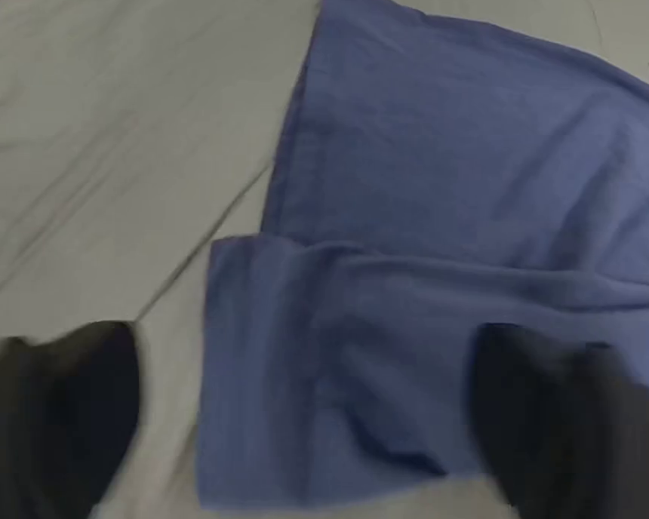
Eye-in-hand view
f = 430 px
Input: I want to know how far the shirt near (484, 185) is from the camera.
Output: About 27.4 cm from the camera.
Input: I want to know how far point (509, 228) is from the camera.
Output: About 26.0 cm from the camera.
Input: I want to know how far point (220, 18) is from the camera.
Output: About 29.2 cm from the camera.
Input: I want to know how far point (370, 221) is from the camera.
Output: About 24.4 cm from the camera.
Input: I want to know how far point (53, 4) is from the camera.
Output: About 26.5 cm from the camera.
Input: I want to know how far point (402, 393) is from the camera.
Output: About 19.9 cm from the camera.
